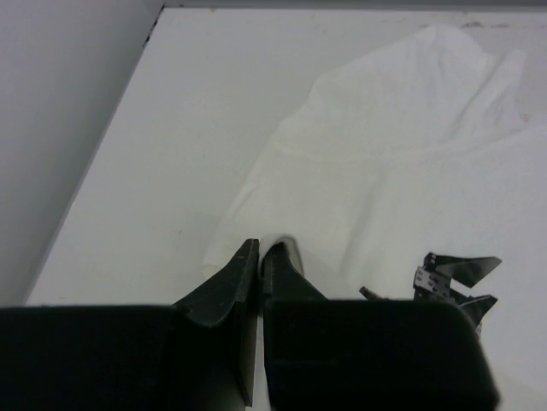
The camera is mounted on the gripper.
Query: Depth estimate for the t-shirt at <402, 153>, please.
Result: 31.4 centimetres
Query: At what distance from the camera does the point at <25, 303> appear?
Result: 42.2 centimetres
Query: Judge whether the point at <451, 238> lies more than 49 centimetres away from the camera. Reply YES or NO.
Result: NO
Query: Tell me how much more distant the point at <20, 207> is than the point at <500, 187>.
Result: 21.2 centimetres
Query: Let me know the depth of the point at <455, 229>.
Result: 28.2 centimetres
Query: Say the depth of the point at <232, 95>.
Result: 40.0 centimetres
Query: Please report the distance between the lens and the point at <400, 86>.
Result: 33.4 centimetres
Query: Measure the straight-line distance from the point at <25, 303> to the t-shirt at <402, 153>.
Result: 48.5 centimetres
